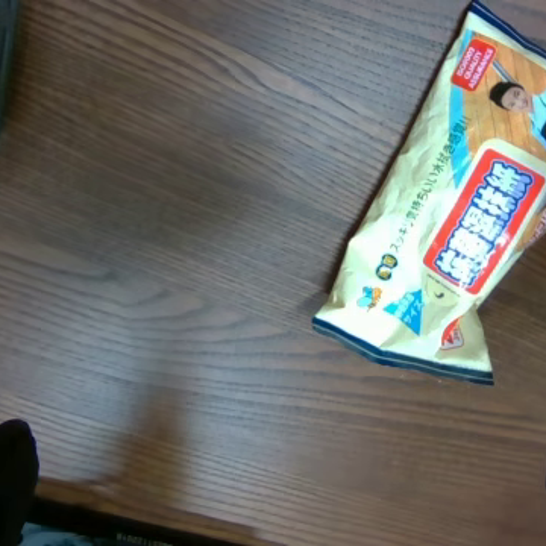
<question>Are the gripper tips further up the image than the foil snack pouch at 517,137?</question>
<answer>No</answer>
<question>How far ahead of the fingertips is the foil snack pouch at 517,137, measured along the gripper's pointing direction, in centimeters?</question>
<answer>Around 25.7 centimeters</answer>
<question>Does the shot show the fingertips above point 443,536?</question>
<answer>Yes</answer>
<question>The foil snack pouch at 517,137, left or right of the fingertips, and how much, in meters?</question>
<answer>0.151 meters to the right</answer>
